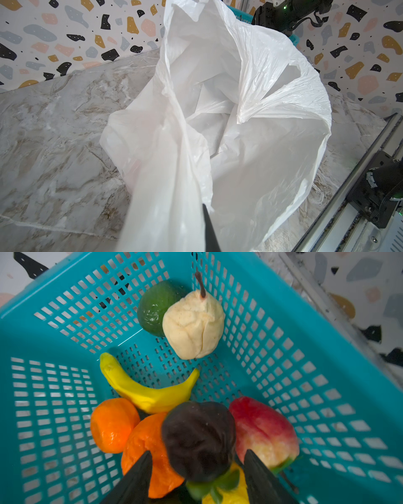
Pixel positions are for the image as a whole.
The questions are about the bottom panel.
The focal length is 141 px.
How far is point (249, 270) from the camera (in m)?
0.11
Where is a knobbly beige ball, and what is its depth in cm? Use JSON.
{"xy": [194, 324], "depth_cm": 13.8}
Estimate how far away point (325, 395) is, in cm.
9.7
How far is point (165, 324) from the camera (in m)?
0.16
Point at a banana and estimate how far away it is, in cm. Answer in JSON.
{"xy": [144, 393], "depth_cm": 17.2}
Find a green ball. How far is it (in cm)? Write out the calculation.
Position in the image: (155, 306)
Opposite edges: (145, 330), (173, 280)
Apparent size = √((173 - 145)² + (330 - 280)²) = 57 px
Physical size ≈ 7.2 cm
Depth = focal length · physical size / apparent size = 141 · 7.2 / 57 = 17.8 cm
